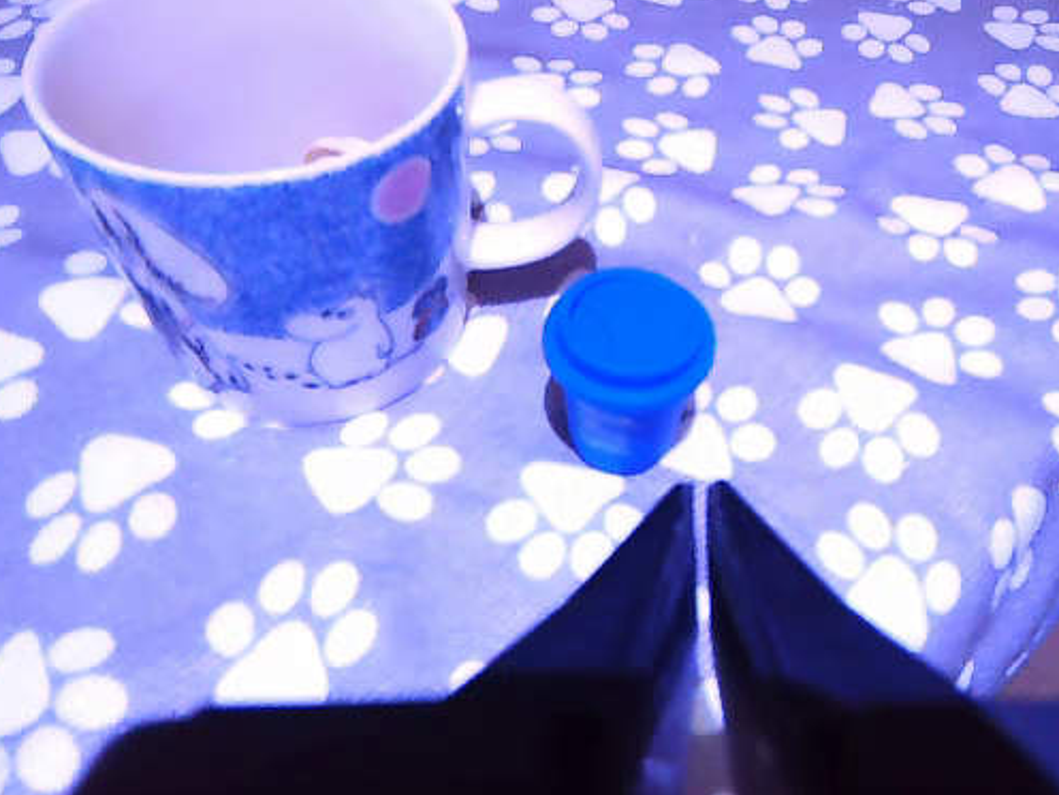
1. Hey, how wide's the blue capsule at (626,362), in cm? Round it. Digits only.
3
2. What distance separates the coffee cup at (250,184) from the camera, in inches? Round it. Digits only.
7
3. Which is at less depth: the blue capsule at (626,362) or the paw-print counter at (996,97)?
blue capsule
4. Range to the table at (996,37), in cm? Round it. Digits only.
37
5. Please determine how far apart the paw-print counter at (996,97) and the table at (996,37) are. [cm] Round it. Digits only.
4
